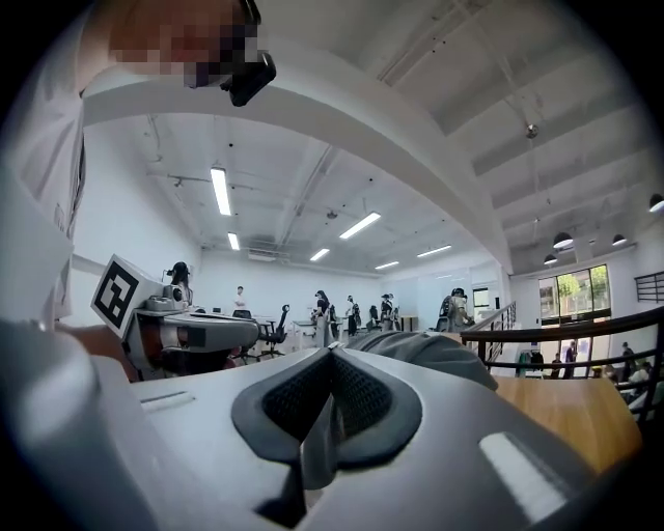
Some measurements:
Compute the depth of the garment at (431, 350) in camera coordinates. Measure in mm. Somewhere near 157mm.
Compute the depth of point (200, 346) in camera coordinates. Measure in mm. Somewhere near 123mm.
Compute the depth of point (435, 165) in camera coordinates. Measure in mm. Somewhere near 1020mm.
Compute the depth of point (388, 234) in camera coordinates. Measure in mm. Somewhere near 5227mm.
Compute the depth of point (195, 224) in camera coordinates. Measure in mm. Somewhere near 3640mm.
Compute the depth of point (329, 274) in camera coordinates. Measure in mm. Somewhere near 6332mm.
